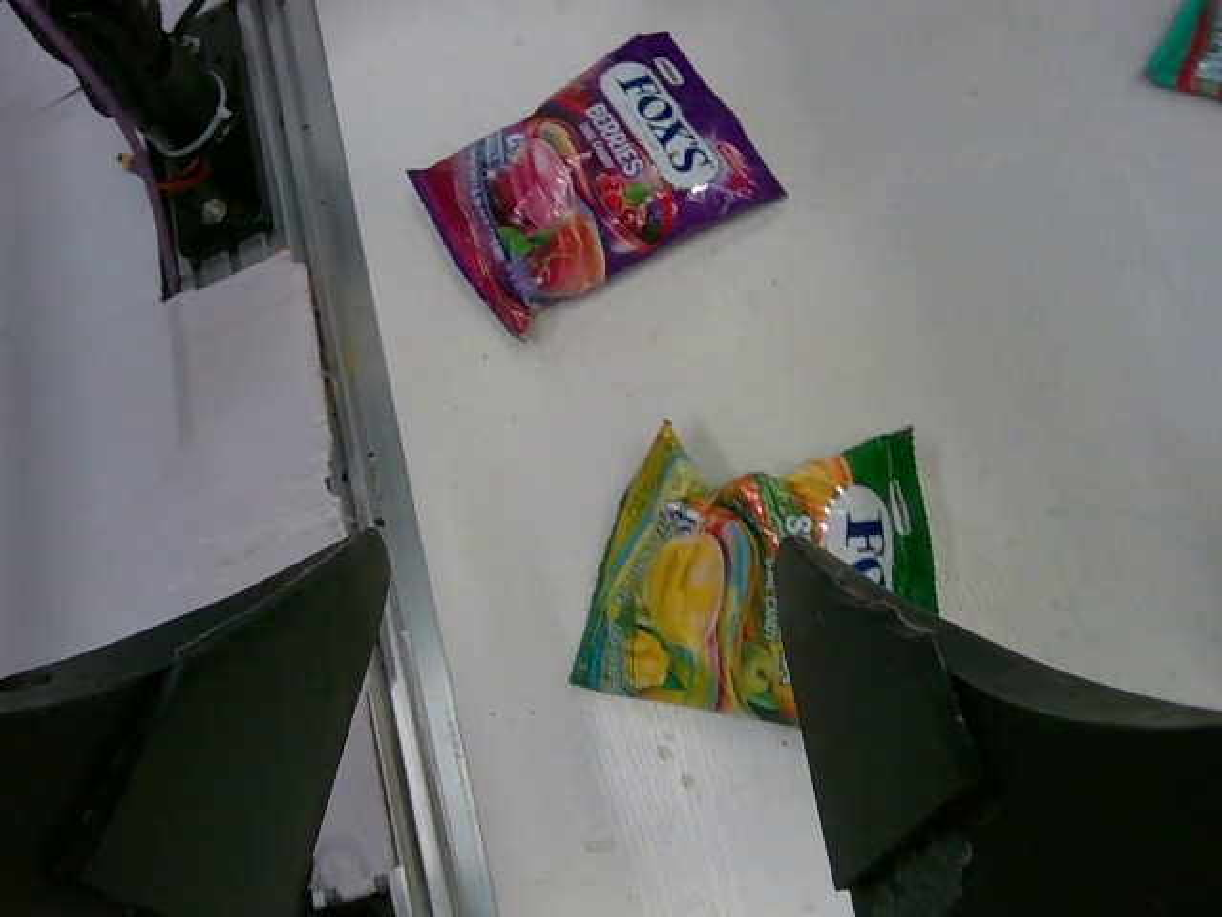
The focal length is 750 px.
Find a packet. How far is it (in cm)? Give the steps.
Position in the image: (634, 157)
Edges: (459, 263), (724, 107)
Size in the image = √((724 - 459)² + (263 - 107)²) = 308 px
Real size ≈ 17.1 cm
Depth = focal length · real size / size in the image = 750 · 17.1 / 308 = 41.6 cm
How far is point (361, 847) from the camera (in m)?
0.38
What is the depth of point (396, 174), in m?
0.47
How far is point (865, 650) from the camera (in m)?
0.10
